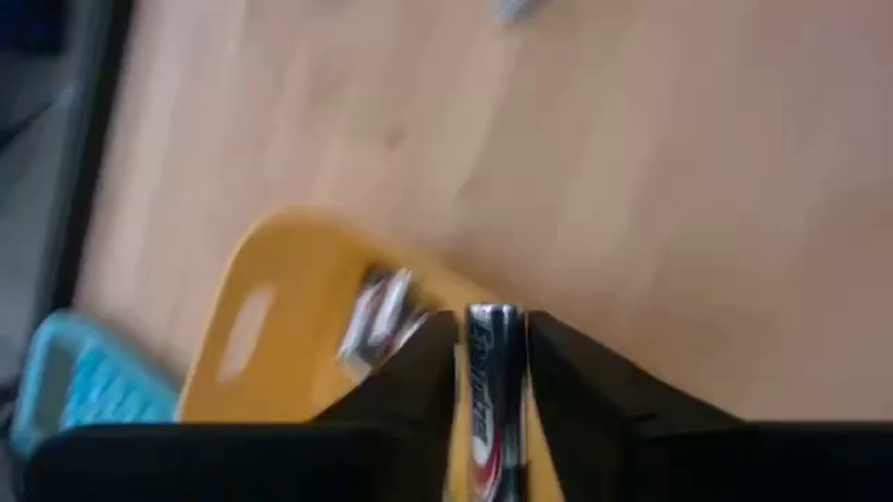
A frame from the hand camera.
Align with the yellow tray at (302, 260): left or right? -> left
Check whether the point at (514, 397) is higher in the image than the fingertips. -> no
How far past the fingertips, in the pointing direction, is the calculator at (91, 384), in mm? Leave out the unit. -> 168
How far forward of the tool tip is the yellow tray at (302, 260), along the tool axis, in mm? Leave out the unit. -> 88
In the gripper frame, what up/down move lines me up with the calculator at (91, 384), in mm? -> 137 down
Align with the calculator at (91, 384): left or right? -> left
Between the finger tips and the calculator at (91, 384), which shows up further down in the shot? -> the calculator at (91, 384)
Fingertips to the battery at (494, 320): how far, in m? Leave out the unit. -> 0.006
